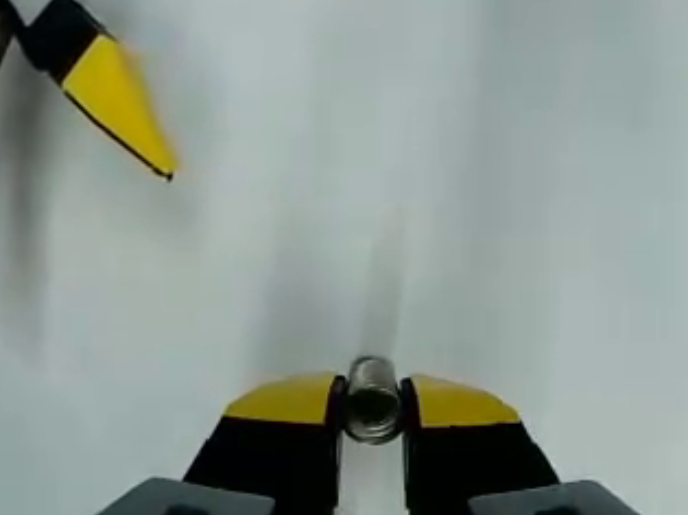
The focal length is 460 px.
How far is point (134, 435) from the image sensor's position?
17.7 centimetres

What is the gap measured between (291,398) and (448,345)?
9.4 centimetres

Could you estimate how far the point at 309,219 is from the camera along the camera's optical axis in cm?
18.7

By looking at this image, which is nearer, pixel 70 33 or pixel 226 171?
pixel 70 33

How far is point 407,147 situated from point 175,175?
10.2 centimetres

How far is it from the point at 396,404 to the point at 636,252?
13.9cm

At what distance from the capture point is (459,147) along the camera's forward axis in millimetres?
189

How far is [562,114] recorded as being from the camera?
0.620 ft

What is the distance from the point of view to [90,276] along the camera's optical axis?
18.8 cm

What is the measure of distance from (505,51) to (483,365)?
144 mm

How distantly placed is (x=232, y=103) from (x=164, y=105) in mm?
34

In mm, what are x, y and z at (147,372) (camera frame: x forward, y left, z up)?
(181, 83, -51)

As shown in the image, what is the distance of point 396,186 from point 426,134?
27 mm

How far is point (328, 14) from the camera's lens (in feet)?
0.66

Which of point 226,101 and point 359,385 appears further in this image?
point 226,101

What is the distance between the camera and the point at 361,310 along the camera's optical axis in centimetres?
18.2

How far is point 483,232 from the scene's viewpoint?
0.18 metres

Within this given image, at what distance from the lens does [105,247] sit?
0.19m

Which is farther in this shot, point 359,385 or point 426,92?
point 426,92

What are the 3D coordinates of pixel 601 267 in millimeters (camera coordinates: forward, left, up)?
(179, -111, -8)

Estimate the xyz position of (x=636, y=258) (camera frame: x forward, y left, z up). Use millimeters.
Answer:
(179, -130, -5)
